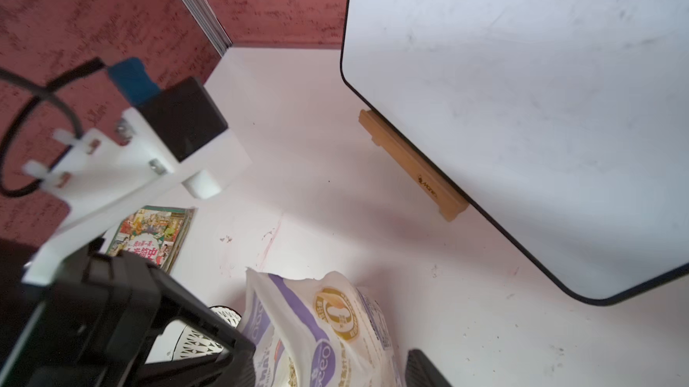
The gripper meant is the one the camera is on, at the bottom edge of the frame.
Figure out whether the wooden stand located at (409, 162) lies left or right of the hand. right
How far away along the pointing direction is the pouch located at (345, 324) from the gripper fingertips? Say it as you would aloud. seventy-four millimetres
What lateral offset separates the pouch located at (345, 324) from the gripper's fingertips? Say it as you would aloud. right thirteen millimetres
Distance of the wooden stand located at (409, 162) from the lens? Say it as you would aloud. three hundred thirty-one millimetres
